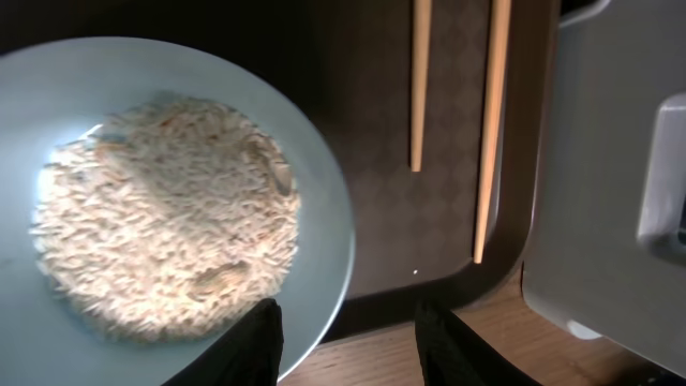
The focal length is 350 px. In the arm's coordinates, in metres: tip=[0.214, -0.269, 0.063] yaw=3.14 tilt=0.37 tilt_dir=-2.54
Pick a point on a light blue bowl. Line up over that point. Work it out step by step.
Light blue bowl: at (72, 80)
Spot straight below the gripper: (310, 255)
Gap right in the picture ≈ -0.067 m
Gap up in the picture ≈ 0.062 m
Picture right, in the arm's axes = (cos(yaw), sin(yaw)) = (cos(3.14), sin(3.14)) = (-1.000, 0.002)
Picture up, in the arm's axes = (-sin(yaw), cos(yaw)) = (-0.002, -1.000)
Move = gap right · picture right + gap up · picture up = -0.067 · (-1.000, 0.002) + 0.062 · (-0.002, -1.000) = (0.067, -0.062) m
Goal = tip + move = (0.214, -0.269) + (0.067, -0.062) = (0.281, -0.331) m
Distance to move = √(0.067² + (-0.062)²) = 0.091 m
Lined up to begin with (within 0.02 m)? 0.091 ≥ 0.02, so no
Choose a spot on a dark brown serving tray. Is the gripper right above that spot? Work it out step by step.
Dark brown serving tray: at (327, 47)
Spot straight below the gripper: (310, 255)
Gap right in the picture ≈ 0.014 m
Gap up in the picture ≈ 0.079 m
Picture right, in the arm's axes = (cos(yaw), sin(yaw)) = (cos(3.14), sin(3.14)) = (-1.000, 0.002)
Picture up, in the arm's axes = (-sin(yaw), cos(yaw)) = (-0.002, -1.000)
Move = gap right · picture right + gap up · picture up = 0.014 · (-1.000, 0.002) + 0.079 · (-0.002, -1.000) = (-0.014, -0.079) m
Goal = tip + move = (0.214, -0.269) + (-0.014, -0.079) = (0.200, -0.348) m
Distance to move = √((-0.014)² + (-0.079)²) = 0.080 m
Lined up (within 0.02 m)? 0.080 ≥ 0.02, so no
